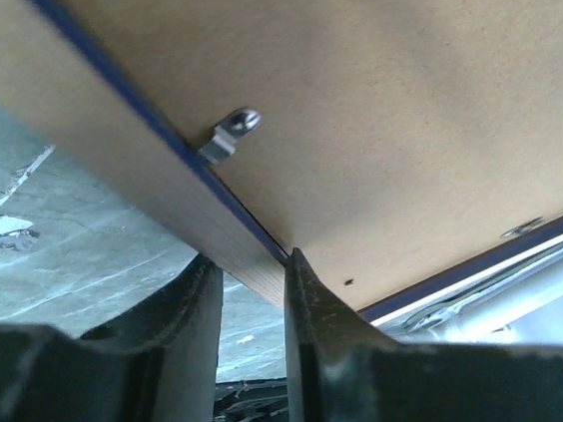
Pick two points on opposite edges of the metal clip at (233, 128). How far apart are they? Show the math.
Real span ≈ 1.6 cm
Endpoints: (207, 159), (250, 109)
Apparent span = sqrt((250 - 207)^2 + (159 - 109)^2) = 66 px
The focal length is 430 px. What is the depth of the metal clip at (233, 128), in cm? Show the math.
Distance = focal length * real span / apparent span = 430 * 1.6 / 66 = 10.4 cm
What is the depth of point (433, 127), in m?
0.124
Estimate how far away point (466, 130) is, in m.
0.132
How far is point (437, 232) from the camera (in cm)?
20.5
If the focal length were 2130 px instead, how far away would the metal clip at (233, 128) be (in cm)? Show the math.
Distance = focal length * real span / apparent span = 2130 * 1.6 / 66 = 51.6 cm
